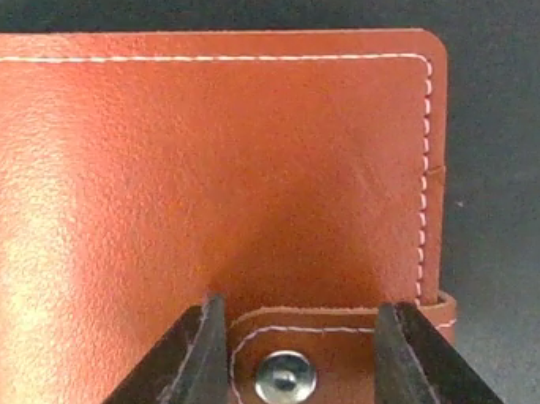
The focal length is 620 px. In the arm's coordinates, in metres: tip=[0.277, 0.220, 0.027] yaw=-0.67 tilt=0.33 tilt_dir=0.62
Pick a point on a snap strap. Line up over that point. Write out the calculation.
Snap strap: pixel (330, 374)
Where the gripper would land: (302, 336)
Error right in the image ~ 0.004 m
Error up in the image ~ -0.005 m
Image right, in the arm's axes = (cos(yaw), sin(yaw)) = (cos(-0.67), sin(-0.67)) = (0.784, -0.621)
Image up, in the arm's axes = (-sin(yaw), cos(yaw)) = (0.621, 0.784)
Move = error right * image right + error up * image up = 0.004 * (0.784, -0.621) + (-0.005) * (0.621, 0.784) = (0.000, -0.006) m
Goal = tip + move = (0.277, 0.220) + (0.000, -0.006) = (0.277, 0.214) m
Length of the move = sqrt(0.000**2 + (-0.006)**2) = 0.006 m
Lined up to begin with (within 0.02 m)? 0.006 < 0.02, so yes
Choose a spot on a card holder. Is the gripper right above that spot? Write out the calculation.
Card holder: pixel (182, 199)
Where the gripper would land: (302, 336)
Error right in the image ~ -0.017 m
Error up in the image ~ 0.022 m
Image right, in the arm's axes = (cos(yaw), sin(yaw)) = (cos(-0.67), sin(-0.67)) = (0.784, -0.621)
Image up, in the arm's axes = (-sin(yaw), cos(yaw)) = (0.621, 0.784)
Move = error right * image right + error up * image up = -0.017 * (0.784, -0.621) + 0.022 * (0.621, 0.784) = (0.000, 0.028) m
Goal = tip + move = (0.277, 0.220) + (0.000, 0.028) = (0.277, 0.248) m
Length of the move = sqrt(0.000**2 + 0.028**2) = 0.028 m
Lined up (within 0.02 m)? 0.028 >= 0.02, so no
